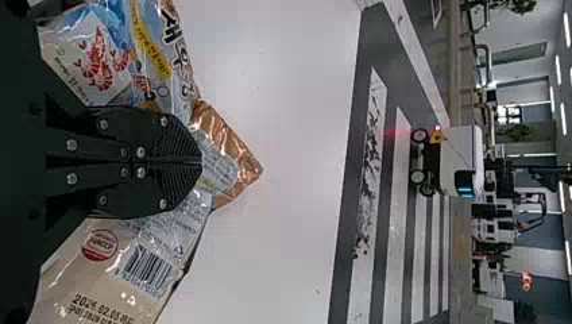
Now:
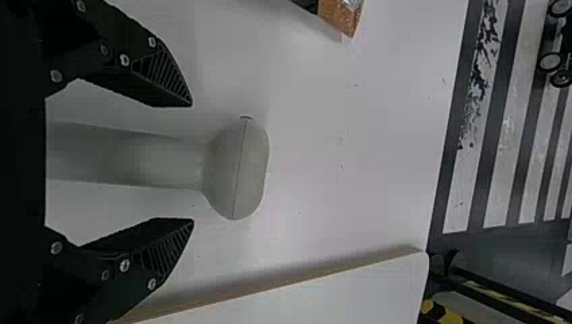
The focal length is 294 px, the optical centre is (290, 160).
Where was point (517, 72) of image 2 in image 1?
[396, 184]
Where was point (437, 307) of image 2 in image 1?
out of view
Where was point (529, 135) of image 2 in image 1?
[410, 238]
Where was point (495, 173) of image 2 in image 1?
[387, 277]
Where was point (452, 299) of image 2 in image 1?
out of view
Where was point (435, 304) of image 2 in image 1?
out of view
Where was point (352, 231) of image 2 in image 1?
out of view
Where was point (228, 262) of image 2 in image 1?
out of view
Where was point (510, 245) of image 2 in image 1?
out of view
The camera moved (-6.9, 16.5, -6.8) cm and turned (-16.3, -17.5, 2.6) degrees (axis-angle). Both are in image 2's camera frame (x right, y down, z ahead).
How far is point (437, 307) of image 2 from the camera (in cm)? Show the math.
In image 1: out of view, so can't triangulate
Depth ≈ 196.0 cm
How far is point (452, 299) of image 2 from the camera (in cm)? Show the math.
In image 1: out of view, so can't triangulate
Depth ≈ 200.3 cm
